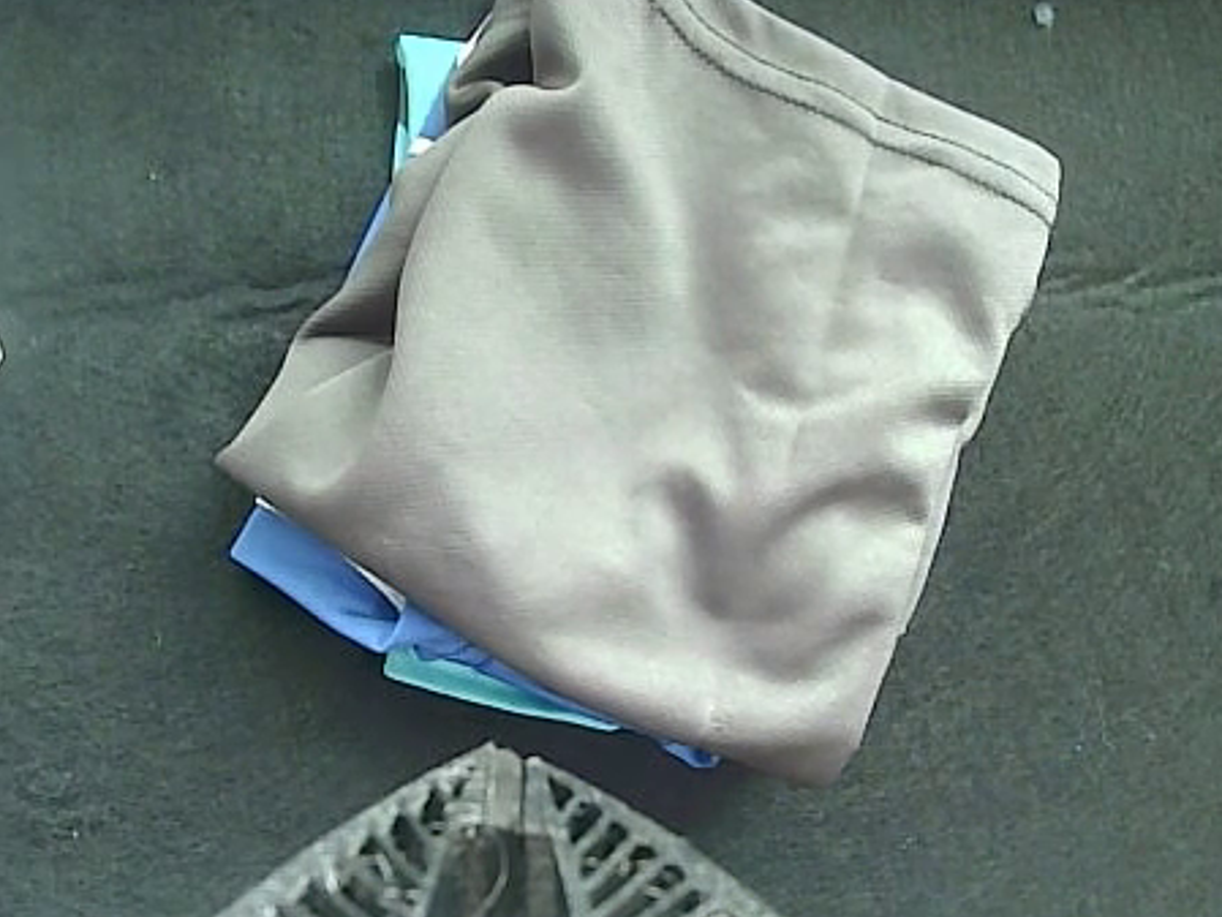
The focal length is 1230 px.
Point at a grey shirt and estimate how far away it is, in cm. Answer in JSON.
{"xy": [695, 425], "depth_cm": 29.8}
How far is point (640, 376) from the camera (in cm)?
29.6
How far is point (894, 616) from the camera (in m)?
0.295
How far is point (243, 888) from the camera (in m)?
0.300
